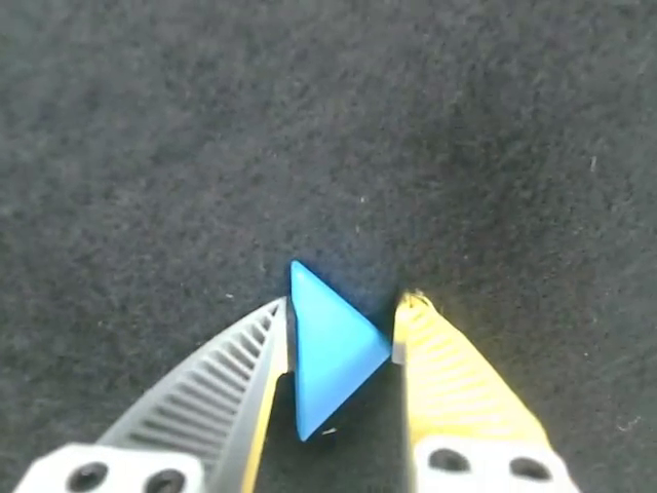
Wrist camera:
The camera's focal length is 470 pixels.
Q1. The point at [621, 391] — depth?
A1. around 14.0 cm

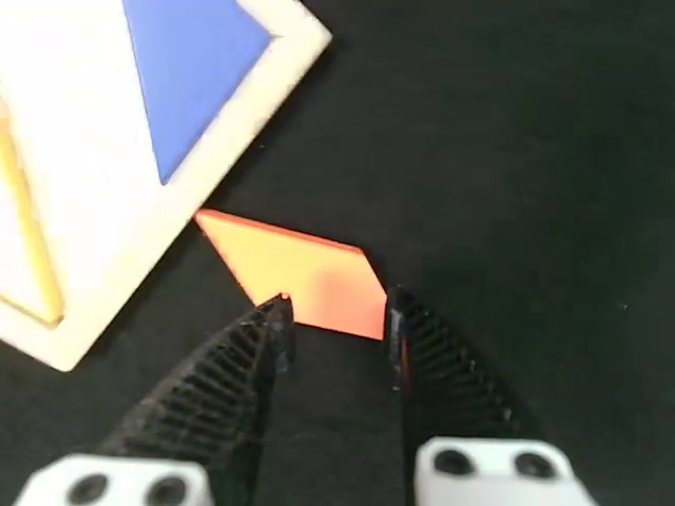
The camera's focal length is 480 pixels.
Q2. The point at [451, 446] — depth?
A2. around 7.8 cm

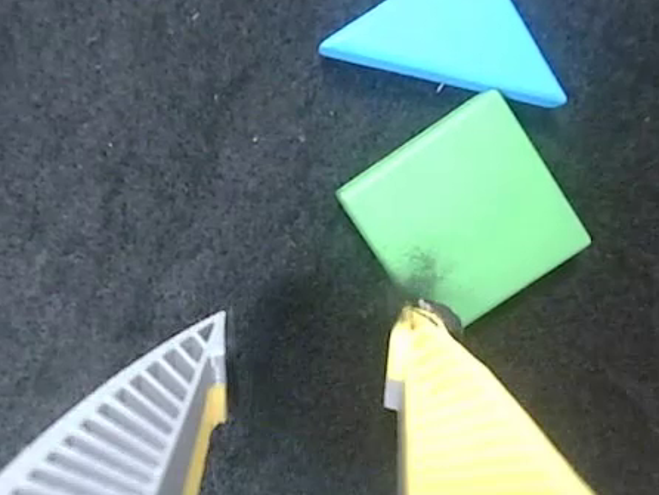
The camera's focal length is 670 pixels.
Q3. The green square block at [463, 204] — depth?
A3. around 12.9 cm

